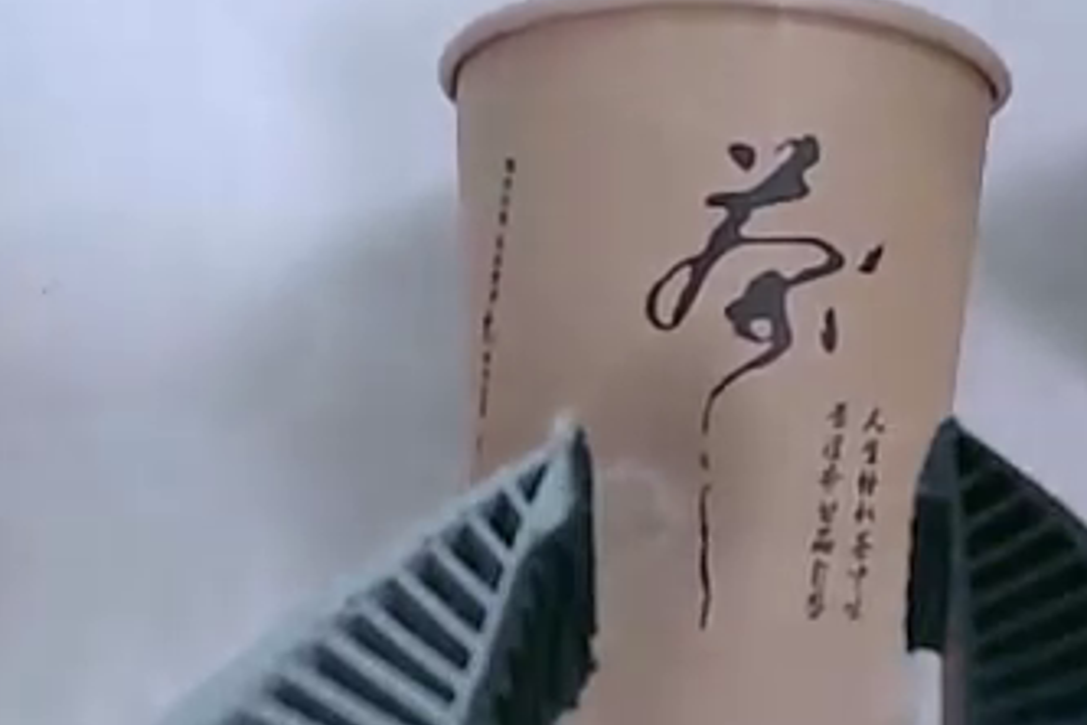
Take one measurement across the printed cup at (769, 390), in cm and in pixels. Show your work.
Real span ≈ 5.5 cm
Edge pixels: (471, 390), (951, 390)
Span in the image = 951 − 471 = 480 px
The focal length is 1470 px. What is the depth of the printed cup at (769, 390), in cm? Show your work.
Distance from the camera = focal length × real span / span in the image = 1470 × 5.5 / 480 = 16.8 cm
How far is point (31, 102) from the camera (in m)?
0.243
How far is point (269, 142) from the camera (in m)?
0.239
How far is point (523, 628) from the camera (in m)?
0.109
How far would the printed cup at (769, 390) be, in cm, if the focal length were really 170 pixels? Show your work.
Distance from the camera = focal length × real span / span in the image = 170 × 5.5 / 480 = 1.9 cm
